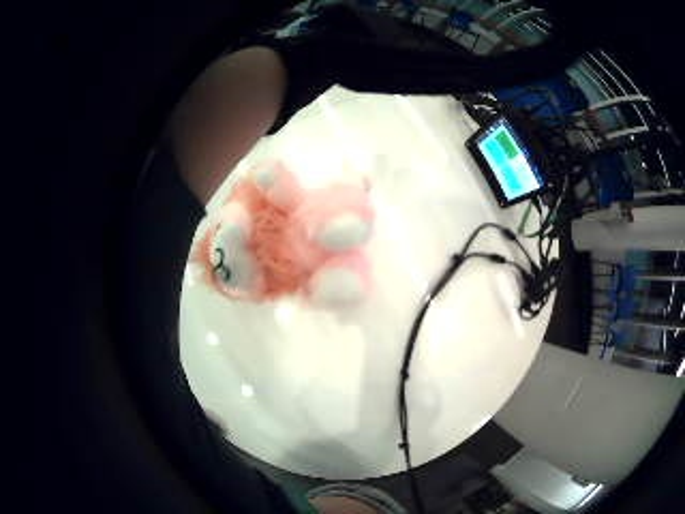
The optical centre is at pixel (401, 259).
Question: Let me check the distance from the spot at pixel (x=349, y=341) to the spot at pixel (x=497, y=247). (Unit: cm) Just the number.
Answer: 24.9

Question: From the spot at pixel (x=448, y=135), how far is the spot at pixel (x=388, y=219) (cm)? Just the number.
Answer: 19.5

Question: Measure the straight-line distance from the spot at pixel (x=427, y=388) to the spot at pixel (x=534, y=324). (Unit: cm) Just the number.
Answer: 24.9

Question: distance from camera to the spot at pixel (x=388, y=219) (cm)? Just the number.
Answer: 19.8

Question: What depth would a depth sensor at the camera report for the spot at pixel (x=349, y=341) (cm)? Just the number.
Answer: 16.9

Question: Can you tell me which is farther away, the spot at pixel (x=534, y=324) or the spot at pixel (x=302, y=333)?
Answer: spot at pixel (x=534, y=324)

